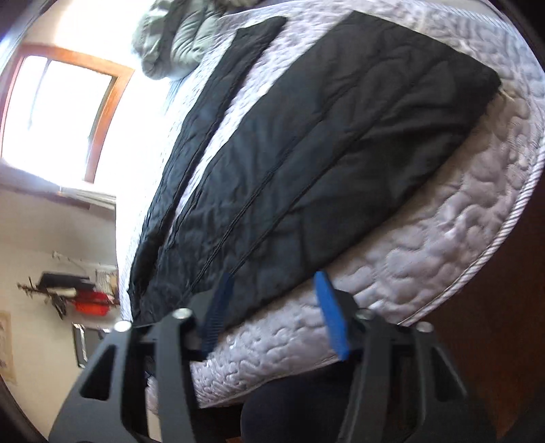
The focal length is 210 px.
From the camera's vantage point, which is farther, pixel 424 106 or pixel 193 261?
pixel 193 261

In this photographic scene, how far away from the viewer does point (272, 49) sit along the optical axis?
26.6 centimetres

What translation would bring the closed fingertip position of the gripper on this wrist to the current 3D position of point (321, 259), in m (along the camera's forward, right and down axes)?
(0.032, 0.037, -0.007)

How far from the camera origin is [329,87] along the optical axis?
16.6 cm

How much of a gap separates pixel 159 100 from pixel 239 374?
5.091 ft

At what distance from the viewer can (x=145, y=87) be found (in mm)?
1385

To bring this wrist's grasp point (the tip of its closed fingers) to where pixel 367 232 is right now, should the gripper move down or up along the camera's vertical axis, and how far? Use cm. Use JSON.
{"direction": "up", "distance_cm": 3.0}

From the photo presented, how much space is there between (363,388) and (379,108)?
0.177 m

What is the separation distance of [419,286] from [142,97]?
226.5cm

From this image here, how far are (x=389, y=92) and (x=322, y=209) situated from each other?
117 mm

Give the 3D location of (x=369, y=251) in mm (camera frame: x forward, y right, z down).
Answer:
(146, 72, 21)

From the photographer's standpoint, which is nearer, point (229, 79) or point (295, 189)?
point (295, 189)

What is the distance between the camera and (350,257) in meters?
0.154

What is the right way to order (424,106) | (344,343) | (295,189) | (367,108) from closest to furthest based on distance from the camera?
(344,343) < (424,106) < (367,108) < (295,189)

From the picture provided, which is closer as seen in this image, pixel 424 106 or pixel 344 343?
pixel 344 343

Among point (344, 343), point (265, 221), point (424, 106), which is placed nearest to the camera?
point (344, 343)

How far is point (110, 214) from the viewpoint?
201.3 cm

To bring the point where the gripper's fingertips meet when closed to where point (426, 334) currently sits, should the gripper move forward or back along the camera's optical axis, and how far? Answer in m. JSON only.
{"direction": "back", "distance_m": 0.074}

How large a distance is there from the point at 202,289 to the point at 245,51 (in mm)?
444

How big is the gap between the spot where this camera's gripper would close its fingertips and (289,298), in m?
0.067

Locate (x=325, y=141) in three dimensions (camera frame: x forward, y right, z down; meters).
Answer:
(0.166, 0.044, -0.070)

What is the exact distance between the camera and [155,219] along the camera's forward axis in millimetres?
409

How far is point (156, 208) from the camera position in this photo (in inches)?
17.00

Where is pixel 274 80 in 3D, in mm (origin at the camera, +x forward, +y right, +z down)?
(243, 0, -199)

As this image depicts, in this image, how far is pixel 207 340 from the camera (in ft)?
0.230

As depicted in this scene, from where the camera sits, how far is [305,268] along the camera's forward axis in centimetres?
17.1

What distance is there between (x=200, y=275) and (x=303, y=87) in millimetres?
277
